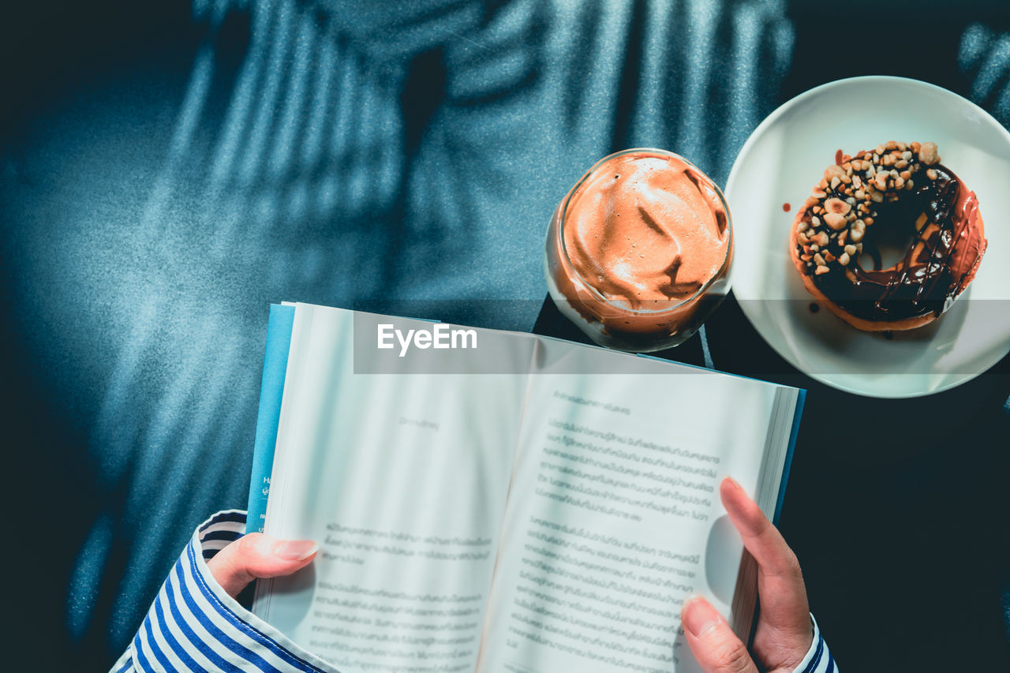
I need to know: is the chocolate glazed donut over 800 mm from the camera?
No
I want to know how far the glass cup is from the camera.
368 mm
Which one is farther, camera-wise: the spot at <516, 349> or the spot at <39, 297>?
The spot at <39, 297>
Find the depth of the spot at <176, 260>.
464 mm
